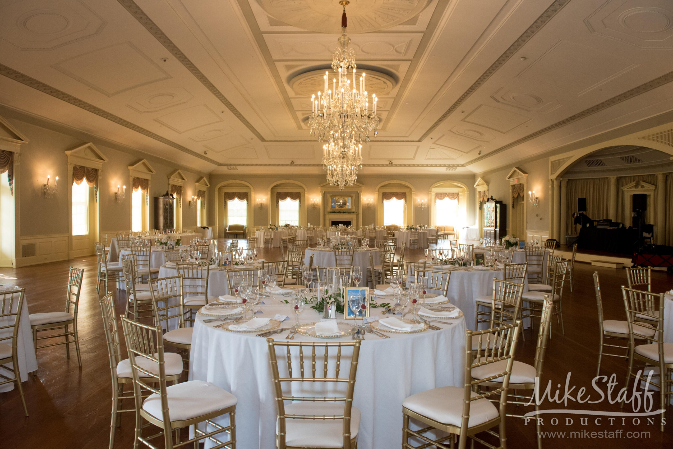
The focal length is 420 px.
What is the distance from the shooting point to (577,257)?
43.0 feet

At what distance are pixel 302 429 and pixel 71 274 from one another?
3.21 metres

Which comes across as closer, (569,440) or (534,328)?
(569,440)

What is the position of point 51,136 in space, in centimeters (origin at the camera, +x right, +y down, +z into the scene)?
(-773, -240, 1134)

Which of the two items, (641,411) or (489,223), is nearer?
(641,411)

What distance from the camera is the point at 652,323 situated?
12.9ft

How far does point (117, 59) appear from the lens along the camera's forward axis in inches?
334

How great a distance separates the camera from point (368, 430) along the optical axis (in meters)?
2.33

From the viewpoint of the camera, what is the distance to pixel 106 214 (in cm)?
1362

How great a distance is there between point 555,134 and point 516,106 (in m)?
2.43

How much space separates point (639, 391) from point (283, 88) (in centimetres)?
1001

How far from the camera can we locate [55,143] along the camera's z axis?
11.5m

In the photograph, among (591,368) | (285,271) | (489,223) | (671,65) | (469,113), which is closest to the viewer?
(591,368)

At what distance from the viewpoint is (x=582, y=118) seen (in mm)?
11256

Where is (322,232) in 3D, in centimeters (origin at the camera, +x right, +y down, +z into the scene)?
(-59, 34, 1831)

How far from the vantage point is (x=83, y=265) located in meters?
10.9

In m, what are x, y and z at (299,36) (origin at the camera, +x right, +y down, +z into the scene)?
(-0.70, -3.54, 7.84)

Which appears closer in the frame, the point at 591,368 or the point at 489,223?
the point at 591,368

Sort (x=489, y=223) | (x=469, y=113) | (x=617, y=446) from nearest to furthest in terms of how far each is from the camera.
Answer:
(x=617, y=446) < (x=469, y=113) < (x=489, y=223)

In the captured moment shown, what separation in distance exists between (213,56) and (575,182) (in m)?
15.4

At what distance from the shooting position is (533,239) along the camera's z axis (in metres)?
14.1

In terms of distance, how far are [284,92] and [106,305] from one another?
9905mm

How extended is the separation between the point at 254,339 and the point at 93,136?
13188 millimetres
